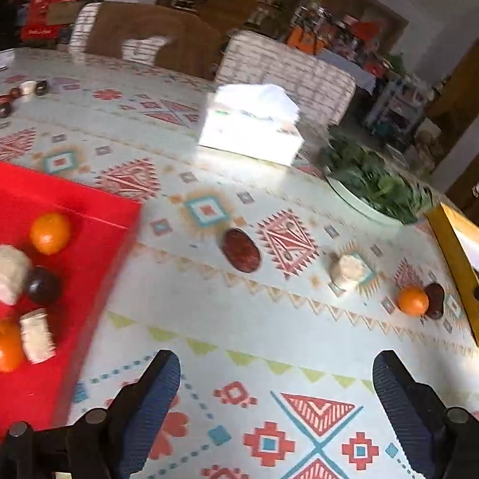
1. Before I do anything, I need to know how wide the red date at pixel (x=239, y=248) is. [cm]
2.8 centimetres
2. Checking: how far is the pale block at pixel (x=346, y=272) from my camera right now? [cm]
30.0 centimetres
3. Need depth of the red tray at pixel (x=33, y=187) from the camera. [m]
0.201 metres
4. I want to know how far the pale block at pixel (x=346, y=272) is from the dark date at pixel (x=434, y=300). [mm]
138 millimetres
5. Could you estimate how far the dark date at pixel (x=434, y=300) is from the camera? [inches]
13.4 inches
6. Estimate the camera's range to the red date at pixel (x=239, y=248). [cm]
25.8 centimetres
